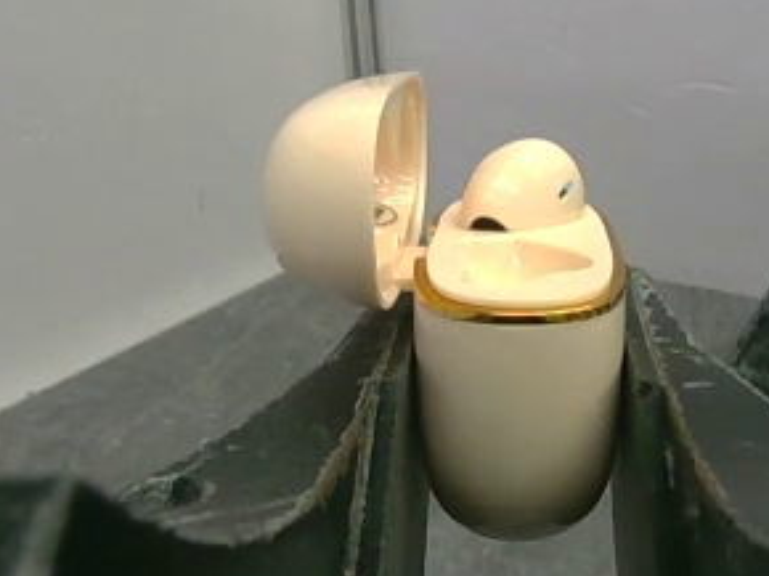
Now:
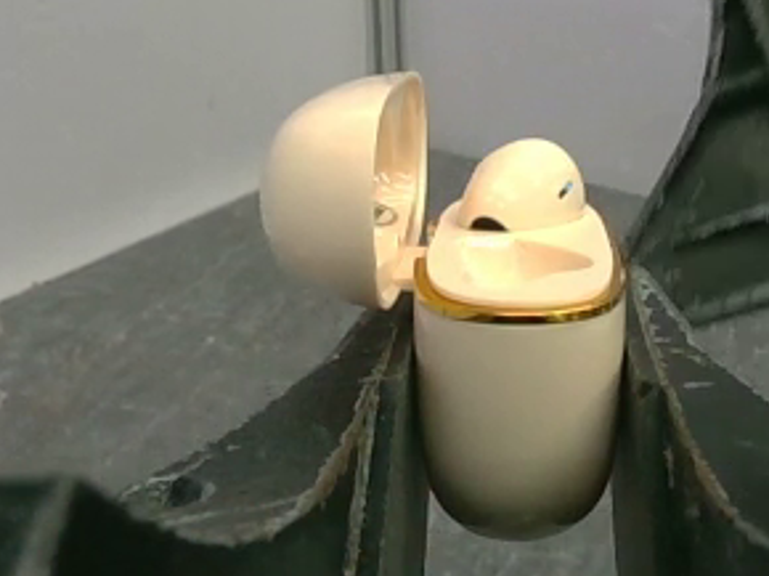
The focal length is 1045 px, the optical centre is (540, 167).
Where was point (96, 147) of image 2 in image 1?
[89, 254]
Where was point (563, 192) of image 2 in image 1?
moved
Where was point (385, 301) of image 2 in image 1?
on the gripper
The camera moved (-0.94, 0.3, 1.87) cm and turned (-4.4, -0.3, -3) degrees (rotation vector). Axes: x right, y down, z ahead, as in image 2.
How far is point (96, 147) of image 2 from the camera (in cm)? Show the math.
Same point in image 1: (89, 254)
Lens distortion: small
Without the rotation = (89, 254) rotated by (4.4, 0.3, 3) degrees = (95, 150)
Parallax in y = 150 − 147 = 3 px, too small to triangulate
Depth ≈ 79.8 cm
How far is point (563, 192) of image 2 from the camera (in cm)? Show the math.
Same point in image 1: it moved, so can't triangulate
Depth ≈ 12.4 cm
